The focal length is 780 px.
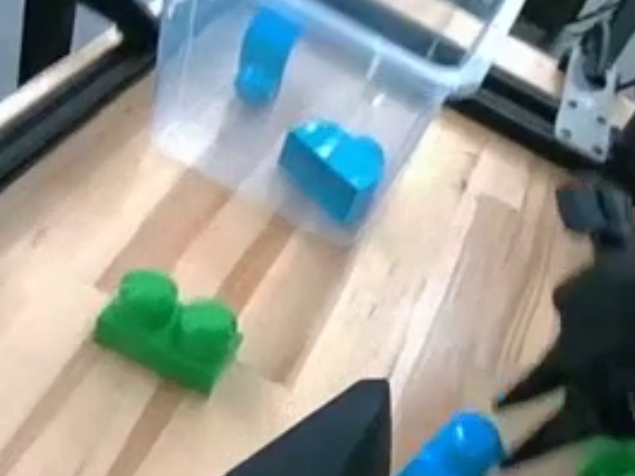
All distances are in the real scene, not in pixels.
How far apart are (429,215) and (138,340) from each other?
238 millimetres

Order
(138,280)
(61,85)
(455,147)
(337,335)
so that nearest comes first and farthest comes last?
(138,280) → (337,335) → (61,85) → (455,147)

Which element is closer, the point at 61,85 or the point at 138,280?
the point at 138,280

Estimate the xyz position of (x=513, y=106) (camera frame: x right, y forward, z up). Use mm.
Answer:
(170, 663, 114)

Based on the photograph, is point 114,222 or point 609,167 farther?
point 609,167

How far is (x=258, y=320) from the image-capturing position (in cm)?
44.0

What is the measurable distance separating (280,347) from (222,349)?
53 millimetres

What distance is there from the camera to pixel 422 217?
54.5cm

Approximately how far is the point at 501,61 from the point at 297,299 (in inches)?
14.88

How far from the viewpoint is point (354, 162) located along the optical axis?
0.447 m

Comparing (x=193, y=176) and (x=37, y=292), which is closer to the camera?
(x=37, y=292)

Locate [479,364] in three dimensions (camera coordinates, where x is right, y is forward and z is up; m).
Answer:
(0.099, 0.464, -0.077)

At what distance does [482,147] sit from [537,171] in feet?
0.167

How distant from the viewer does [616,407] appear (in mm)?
321

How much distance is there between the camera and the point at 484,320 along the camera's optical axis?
49.1cm

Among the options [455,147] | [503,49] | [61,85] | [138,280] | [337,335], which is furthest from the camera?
[503,49]

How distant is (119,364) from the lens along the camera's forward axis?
39.8cm

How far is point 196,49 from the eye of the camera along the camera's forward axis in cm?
44.2

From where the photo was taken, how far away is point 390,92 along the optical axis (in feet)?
1.327

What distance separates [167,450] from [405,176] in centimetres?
28.0

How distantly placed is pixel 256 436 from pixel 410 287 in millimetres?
151

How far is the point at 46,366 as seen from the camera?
15.21 inches

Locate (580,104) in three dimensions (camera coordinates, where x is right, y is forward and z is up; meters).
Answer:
(0.239, 0.685, 0.122)
